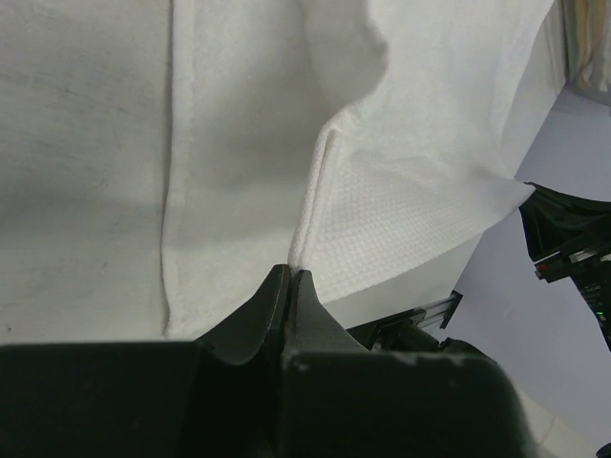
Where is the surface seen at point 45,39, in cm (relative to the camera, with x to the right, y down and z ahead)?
(-9.2, -6.9, 13.2)

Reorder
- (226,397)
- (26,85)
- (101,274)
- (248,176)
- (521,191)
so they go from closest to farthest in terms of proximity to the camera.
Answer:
(226,397), (26,85), (101,274), (248,176), (521,191)

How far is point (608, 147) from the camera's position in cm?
70.8

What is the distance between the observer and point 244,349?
7.1cm

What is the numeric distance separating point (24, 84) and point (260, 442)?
0.476 ft

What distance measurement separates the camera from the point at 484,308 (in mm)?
821

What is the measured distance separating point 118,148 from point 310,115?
11.8 cm

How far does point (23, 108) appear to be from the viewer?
0.447 feet

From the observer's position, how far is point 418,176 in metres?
0.294

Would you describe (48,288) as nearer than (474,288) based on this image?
Yes

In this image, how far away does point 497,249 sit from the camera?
0.806m

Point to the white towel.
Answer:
(401, 191)

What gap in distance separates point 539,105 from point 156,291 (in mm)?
689

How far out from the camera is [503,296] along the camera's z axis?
2.622 feet

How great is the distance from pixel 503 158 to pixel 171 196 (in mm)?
593

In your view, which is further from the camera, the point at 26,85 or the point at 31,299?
the point at 31,299

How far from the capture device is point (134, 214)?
187 mm

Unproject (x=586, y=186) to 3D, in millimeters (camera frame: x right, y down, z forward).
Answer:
(553, -91, 724)
